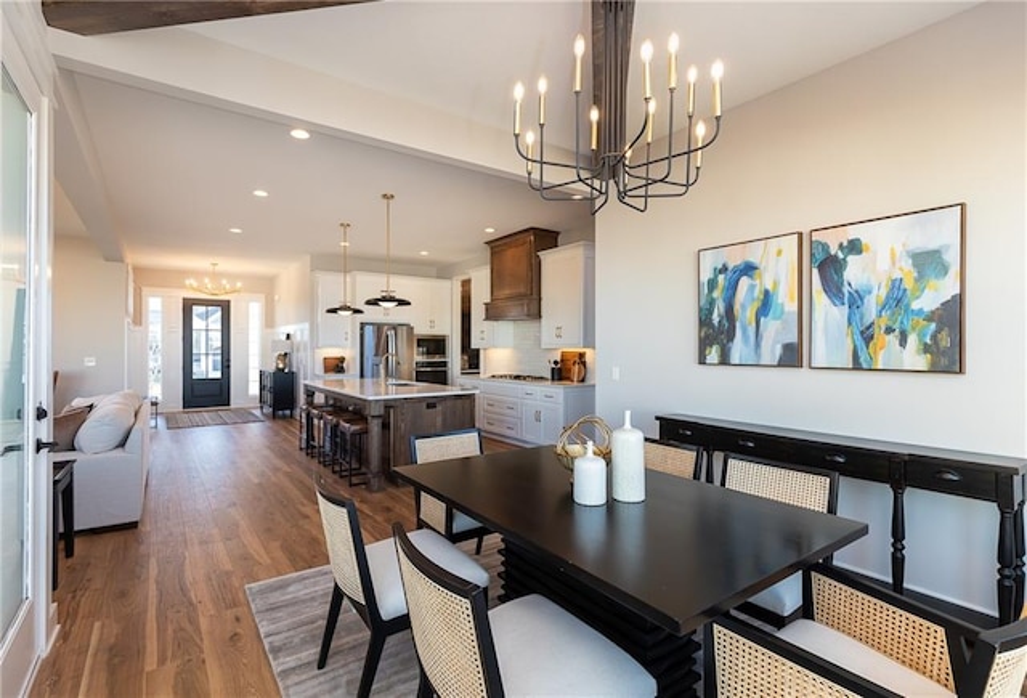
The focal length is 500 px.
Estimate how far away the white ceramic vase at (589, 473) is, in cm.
181.5
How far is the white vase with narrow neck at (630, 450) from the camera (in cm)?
185.9
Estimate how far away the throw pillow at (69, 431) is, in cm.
362.9
